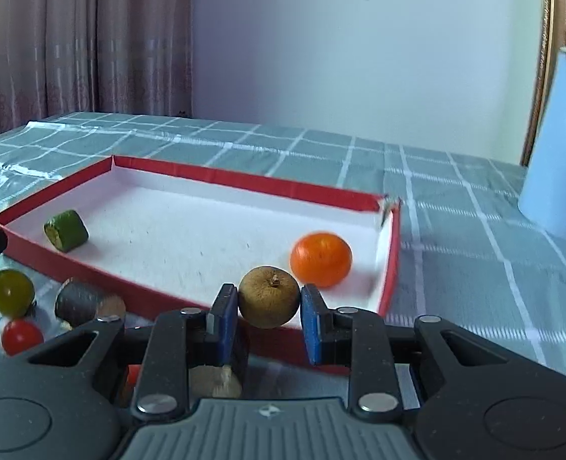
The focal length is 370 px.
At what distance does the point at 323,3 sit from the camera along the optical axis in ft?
3.397

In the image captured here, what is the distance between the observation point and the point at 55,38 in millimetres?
812

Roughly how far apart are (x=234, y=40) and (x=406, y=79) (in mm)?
634

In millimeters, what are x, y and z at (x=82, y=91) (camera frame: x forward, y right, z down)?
(974, -610, -414)

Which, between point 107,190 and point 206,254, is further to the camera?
point 107,190

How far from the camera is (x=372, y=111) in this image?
43.83 inches

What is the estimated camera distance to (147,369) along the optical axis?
0.222 feet

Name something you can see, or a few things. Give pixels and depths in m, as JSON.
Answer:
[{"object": "red cherry tomato", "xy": [21, 336], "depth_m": 0.173}, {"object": "brown round fruit", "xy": [269, 296], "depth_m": 0.137}]

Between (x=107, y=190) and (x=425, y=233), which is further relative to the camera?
(x=107, y=190)

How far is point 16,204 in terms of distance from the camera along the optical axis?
11.11 inches

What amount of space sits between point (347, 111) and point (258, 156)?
2.354 feet

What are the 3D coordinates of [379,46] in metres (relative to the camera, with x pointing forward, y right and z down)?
(1.015, 0.299, -0.550)

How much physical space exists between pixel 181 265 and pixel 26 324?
0.132m

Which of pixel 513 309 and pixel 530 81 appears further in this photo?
pixel 530 81

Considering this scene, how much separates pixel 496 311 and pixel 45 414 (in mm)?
293

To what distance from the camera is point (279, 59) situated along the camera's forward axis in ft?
3.896

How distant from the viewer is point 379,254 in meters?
0.310

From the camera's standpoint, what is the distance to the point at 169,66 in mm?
1326
